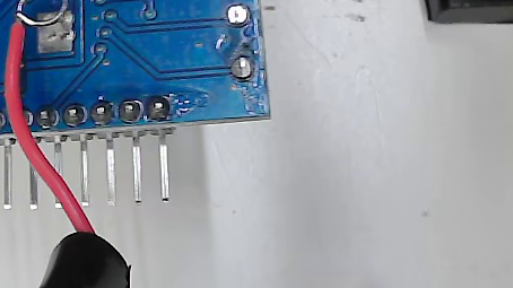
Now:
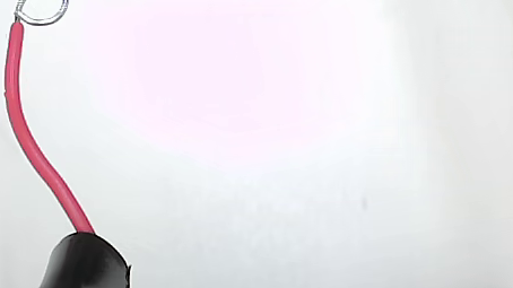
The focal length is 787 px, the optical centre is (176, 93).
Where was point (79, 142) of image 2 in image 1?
out of view
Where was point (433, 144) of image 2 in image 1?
out of view
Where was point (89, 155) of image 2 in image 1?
out of view
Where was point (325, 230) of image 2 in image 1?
out of view
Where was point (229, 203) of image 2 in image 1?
out of view
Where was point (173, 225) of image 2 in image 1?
out of view
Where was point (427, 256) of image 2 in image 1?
out of view
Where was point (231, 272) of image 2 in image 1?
out of view
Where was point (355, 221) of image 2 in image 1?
out of view
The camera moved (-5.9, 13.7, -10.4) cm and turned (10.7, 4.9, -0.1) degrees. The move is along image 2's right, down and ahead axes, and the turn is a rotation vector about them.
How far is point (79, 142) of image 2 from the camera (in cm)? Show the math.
Same point in image 1: out of view, so can't triangulate
Depth ≈ 33.2 cm
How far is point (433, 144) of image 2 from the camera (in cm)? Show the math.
Same point in image 1: out of view, so can't triangulate
Depth ≈ 34.7 cm
